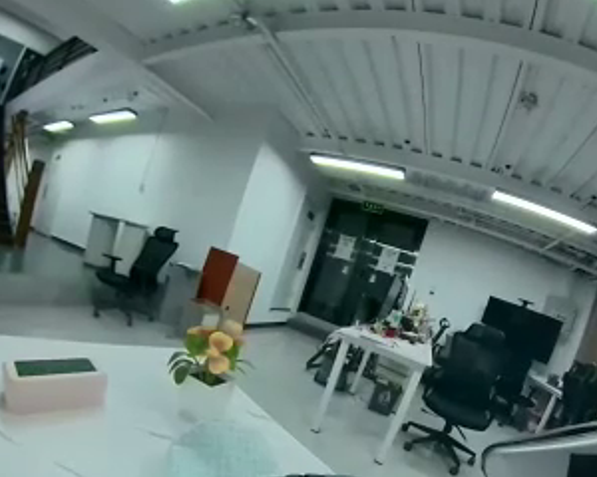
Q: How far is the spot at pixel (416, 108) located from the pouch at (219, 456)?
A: 332.6 centimeters
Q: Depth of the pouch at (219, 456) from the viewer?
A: 24.5 centimeters
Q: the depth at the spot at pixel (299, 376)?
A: 278.5 centimeters
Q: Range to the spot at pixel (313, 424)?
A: 178.3 centimeters
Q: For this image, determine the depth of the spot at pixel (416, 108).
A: 292.0 centimeters
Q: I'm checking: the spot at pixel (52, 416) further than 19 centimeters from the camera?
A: yes
